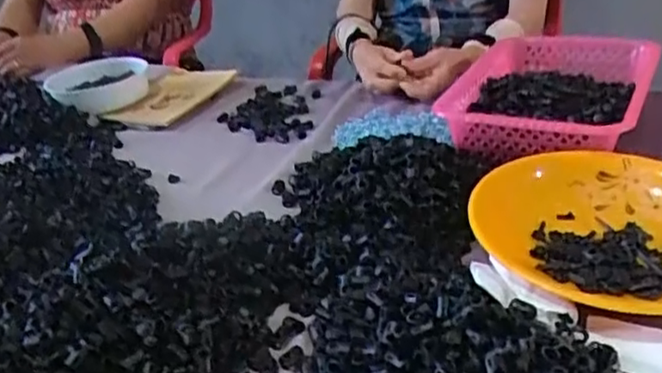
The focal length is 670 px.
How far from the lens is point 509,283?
1.785 feet

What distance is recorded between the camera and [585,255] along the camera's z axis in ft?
1.92

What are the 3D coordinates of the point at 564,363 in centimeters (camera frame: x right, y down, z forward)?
(16.1, 12.2, 45.8)

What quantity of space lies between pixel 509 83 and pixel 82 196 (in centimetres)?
52.2

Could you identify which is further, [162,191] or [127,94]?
[127,94]

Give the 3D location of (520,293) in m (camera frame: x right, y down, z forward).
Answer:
(0.152, 0.086, 0.534)

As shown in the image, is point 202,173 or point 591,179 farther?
point 202,173

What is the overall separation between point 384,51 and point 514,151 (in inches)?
12.08

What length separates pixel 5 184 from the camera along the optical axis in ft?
2.40

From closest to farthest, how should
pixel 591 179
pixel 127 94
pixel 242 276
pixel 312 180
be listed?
1. pixel 242 276
2. pixel 591 179
3. pixel 312 180
4. pixel 127 94

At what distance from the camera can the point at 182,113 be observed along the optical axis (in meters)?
1.02

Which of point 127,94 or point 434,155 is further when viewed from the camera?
point 127,94

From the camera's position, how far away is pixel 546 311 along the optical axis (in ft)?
1.69

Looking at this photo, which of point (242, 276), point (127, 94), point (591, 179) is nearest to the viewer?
point (242, 276)

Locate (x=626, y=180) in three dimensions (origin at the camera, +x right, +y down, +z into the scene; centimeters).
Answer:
(30.0, -0.6, 67.6)

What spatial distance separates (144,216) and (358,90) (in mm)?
404

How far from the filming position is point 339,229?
25.48 inches

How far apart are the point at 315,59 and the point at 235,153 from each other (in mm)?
395

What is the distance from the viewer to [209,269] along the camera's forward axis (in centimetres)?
58.7

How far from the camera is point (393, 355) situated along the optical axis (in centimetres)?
49.7

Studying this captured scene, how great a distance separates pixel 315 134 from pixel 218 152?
13.4cm

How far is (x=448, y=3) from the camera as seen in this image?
3.801 feet

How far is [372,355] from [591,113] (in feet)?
1.43
